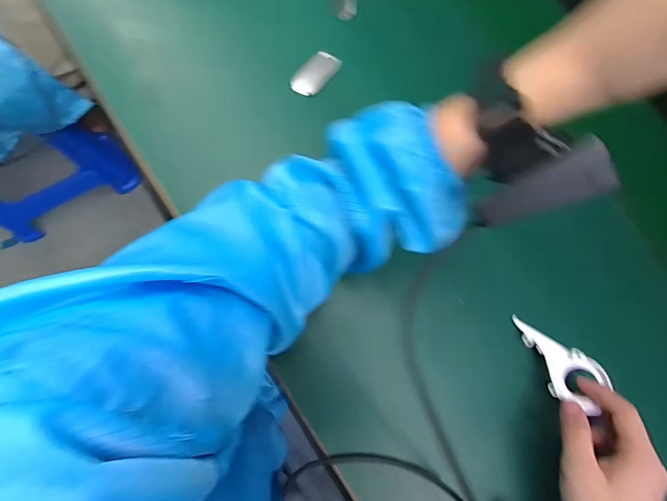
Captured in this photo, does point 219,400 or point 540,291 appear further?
point 540,291

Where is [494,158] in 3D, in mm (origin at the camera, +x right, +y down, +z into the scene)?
(91, -52, 210)

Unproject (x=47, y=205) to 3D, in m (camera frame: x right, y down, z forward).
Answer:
(-0.799, -0.127, 1.047)

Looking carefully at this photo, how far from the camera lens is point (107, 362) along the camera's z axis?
0.477ft

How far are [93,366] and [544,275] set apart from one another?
545 millimetres

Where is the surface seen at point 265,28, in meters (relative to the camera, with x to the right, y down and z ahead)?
(-0.093, -0.305, 0.515)

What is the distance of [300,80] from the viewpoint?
40.0 cm

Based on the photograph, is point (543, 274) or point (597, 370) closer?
point (597, 370)

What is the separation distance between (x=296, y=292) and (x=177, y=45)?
0.433 meters

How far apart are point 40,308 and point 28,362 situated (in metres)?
0.050

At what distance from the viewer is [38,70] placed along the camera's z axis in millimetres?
651

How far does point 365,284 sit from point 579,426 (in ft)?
0.686

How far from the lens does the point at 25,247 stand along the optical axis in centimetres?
112.9

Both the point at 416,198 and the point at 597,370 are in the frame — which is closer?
the point at 416,198

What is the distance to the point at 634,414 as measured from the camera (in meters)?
0.289

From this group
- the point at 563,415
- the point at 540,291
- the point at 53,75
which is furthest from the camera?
the point at 53,75

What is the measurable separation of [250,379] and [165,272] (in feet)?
0.247

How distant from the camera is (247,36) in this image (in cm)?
52.1

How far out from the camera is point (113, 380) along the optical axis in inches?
5.64

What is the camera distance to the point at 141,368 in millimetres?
154

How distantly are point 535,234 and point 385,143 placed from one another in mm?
389

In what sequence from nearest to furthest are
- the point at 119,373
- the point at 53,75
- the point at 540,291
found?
the point at 119,373
the point at 540,291
the point at 53,75

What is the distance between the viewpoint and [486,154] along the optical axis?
0.698 ft
